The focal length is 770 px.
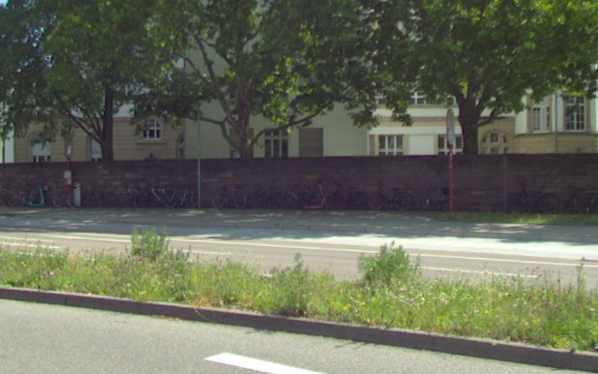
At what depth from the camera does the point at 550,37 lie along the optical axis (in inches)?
922

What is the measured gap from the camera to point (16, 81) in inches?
1291

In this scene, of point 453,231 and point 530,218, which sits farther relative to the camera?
point 530,218

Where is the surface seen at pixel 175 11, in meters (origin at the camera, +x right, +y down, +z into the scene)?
(-4.27, -5.89, 26.34)

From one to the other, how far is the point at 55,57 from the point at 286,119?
43.5ft

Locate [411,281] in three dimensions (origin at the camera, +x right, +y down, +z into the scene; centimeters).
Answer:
(116, 95, 828)

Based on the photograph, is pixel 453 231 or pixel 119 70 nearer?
pixel 453 231

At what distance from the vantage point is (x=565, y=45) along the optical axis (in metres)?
25.4

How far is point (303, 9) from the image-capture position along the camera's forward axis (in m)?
26.2

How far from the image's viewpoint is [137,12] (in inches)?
1306

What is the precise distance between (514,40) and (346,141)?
19.6m

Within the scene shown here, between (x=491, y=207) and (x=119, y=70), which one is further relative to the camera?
(x=119, y=70)

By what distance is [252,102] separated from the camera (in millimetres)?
37599

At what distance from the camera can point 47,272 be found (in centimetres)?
972

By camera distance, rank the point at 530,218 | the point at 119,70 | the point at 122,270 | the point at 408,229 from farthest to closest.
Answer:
the point at 119,70, the point at 530,218, the point at 408,229, the point at 122,270

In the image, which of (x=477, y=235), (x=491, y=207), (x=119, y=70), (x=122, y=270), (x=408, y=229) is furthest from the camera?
(x=119, y=70)

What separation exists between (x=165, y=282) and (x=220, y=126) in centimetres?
2785

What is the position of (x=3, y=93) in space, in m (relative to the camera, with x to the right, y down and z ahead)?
(-14.06, -4.30, 35.57)

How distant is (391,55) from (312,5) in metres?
7.88

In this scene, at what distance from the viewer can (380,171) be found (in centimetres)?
3210

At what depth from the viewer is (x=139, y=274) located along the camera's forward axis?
8.17 metres

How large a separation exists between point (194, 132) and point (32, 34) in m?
12.7

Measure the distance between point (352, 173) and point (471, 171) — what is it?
15.6 ft
